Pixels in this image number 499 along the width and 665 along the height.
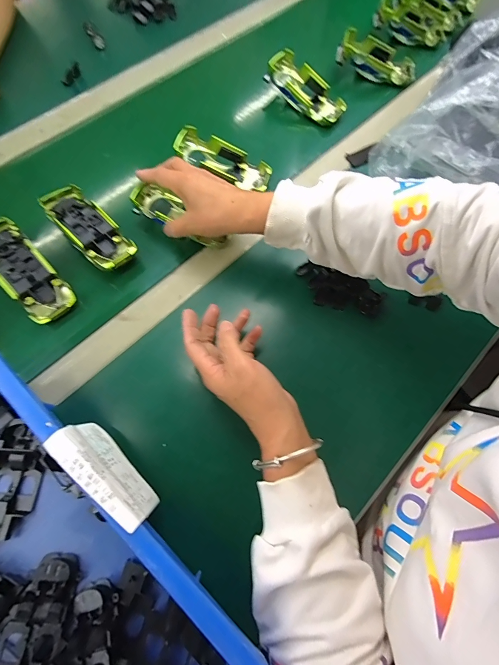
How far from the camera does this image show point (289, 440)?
10.91 inches

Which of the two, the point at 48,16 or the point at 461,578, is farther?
the point at 48,16

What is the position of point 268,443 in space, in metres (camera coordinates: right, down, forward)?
(0.017, 0.097, 0.281)

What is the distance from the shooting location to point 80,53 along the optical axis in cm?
59.0

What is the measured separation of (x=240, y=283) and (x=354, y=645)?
388mm

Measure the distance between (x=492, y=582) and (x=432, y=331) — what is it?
28.8cm

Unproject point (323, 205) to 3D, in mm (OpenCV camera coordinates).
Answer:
(69, -118, 297)

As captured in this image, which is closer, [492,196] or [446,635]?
[446,635]

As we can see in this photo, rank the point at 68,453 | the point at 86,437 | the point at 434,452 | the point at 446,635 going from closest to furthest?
1. the point at 446,635
2. the point at 68,453
3. the point at 86,437
4. the point at 434,452

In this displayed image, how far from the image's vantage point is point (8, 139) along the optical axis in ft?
1.56

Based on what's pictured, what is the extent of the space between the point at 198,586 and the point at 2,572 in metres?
0.18

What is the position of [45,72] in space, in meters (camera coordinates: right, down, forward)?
(-0.365, -0.465, 0.574)

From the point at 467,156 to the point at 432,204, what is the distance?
247mm

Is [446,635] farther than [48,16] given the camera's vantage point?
No

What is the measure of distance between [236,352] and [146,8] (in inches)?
27.57

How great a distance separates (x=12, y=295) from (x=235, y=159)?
0.34 meters

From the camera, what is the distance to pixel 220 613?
22.7 cm

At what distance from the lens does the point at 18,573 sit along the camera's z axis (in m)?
0.28

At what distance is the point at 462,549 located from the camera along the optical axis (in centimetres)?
20.7

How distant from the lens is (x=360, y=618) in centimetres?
24.4

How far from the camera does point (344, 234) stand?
309 mm

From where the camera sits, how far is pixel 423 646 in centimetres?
19.4

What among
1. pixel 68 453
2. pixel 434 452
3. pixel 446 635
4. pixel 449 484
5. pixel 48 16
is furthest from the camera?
pixel 48 16
